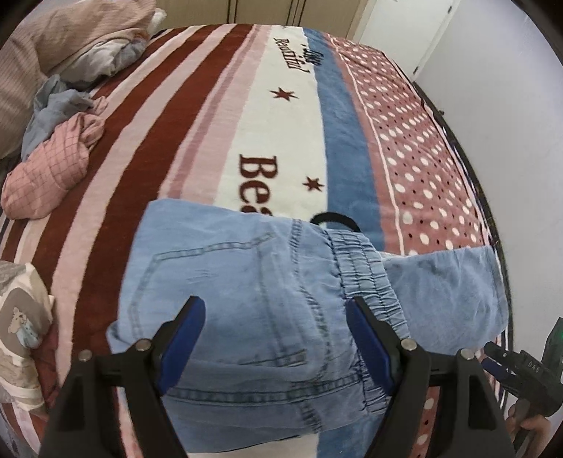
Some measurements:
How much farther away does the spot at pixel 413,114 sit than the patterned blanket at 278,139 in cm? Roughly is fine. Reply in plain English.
14cm.
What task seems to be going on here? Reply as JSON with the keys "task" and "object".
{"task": "handling or folding clothing", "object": "blue denim garment"}
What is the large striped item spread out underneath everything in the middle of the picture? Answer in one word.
Blanket
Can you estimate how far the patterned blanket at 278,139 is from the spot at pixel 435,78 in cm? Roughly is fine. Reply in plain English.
Straight line: 250cm.
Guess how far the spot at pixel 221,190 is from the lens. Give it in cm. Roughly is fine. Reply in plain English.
27cm or so.
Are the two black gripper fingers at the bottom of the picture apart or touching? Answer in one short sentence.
The two fingers are apart.
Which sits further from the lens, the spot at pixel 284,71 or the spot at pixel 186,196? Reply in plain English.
The spot at pixel 284,71 is further away.
